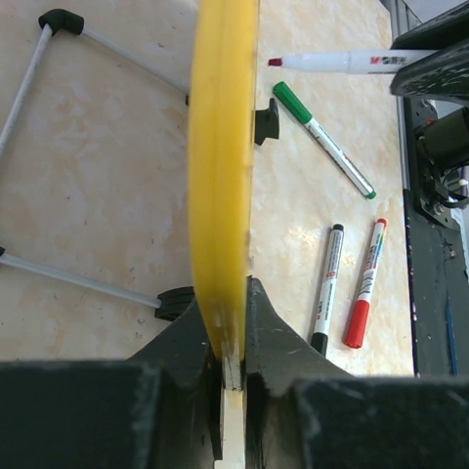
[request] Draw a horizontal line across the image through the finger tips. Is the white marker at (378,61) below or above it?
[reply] In the image, the white marker at (378,61) is above the finger tips.
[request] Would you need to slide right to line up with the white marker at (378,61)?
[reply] yes
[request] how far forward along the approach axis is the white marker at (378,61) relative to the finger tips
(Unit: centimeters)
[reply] The white marker at (378,61): 9.2 cm.
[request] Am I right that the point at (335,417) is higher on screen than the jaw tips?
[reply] No.
